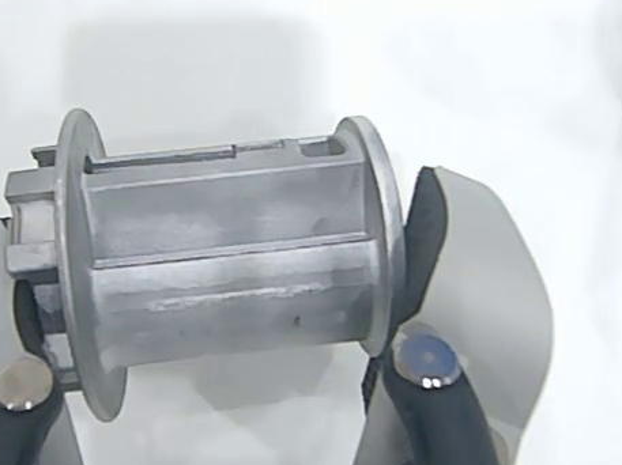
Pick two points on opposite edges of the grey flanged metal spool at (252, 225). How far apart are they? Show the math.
Real span ~ 5.8 cm
Opposite edges: (27, 281), (397, 189)
Span in pixels = sqrt((397 - 27)**2 + (281 - 189)**2) = 381 px
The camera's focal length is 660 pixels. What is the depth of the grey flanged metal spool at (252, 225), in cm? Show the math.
Distance from the camera = focal length * real span / span in pixels = 660 * 5.8 / 381 = 10.0 cm
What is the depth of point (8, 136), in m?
0.176
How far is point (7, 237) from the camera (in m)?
0.105
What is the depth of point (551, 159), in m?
0.160
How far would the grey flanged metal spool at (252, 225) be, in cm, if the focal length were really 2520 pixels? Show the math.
Distance from the camera = focal length * real span / span in pixels = 2520 * 5.8 / 381 = 38.4 cm
